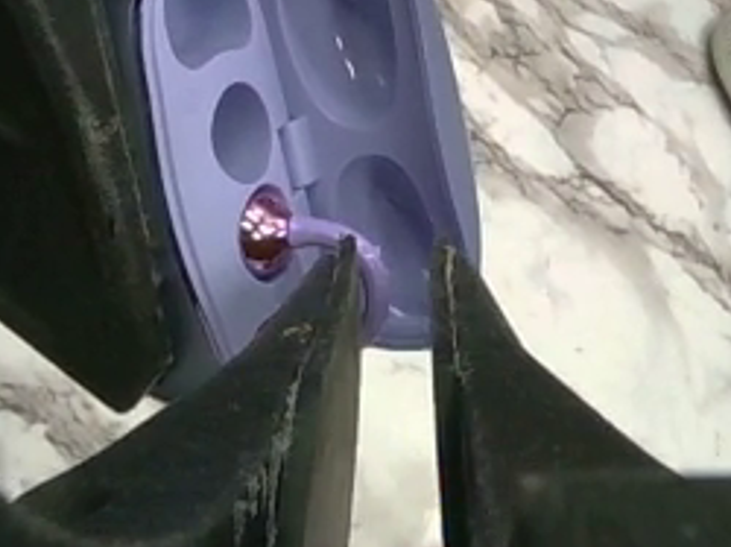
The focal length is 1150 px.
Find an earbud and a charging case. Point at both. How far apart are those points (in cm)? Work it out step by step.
Earbud: at (273, 232), depth: about 15.5 cm
Charging case: at (293, 71), depth: about 16.0 cm
Difference across the image: about 2.2 cm
Depth difference = 16.0 - 15.5 = 0.5 cm
Total distance = sqrt(difference across the image^2 + depth difference^2) = sqrt(2.2^2 + 0.5^2) = 2.3 cm
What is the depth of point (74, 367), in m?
0.146
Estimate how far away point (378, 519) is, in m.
0.375
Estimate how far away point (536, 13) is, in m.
0.506
